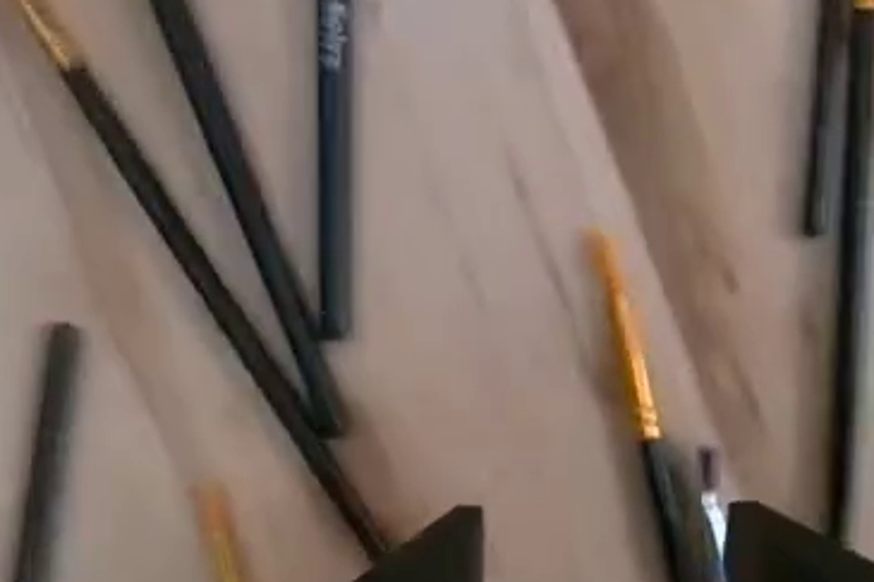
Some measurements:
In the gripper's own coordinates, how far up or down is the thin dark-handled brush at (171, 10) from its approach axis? 2.8 inches up
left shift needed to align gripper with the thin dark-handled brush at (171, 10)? Yes
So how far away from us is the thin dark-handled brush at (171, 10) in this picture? 5.4 inches
